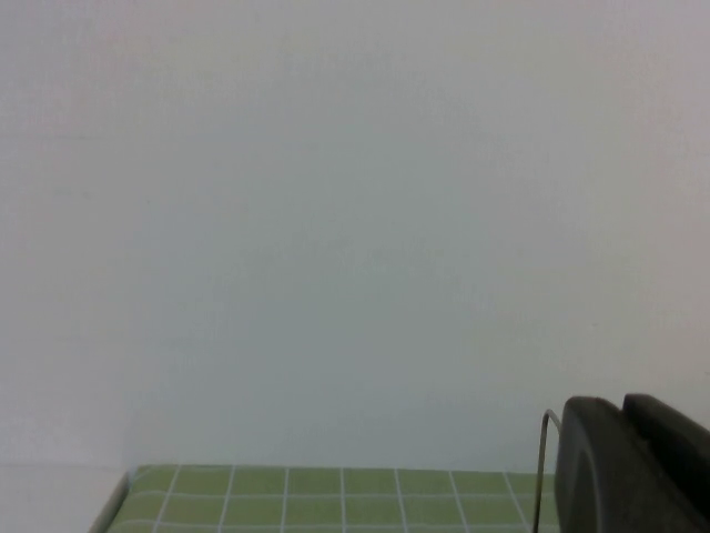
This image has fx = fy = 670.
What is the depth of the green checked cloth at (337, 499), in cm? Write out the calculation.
Real size ~ 35.4 cm
Opposite edges: (125, 499), (533, 499)
Apparent size = 533 - 125 = 408 px
Depth = focal length * real size / apparent size = 670 * 35.4 / 408 = 58.1 cm
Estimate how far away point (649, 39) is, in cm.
50.7
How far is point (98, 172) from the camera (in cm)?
54.4
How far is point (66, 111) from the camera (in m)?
0.530
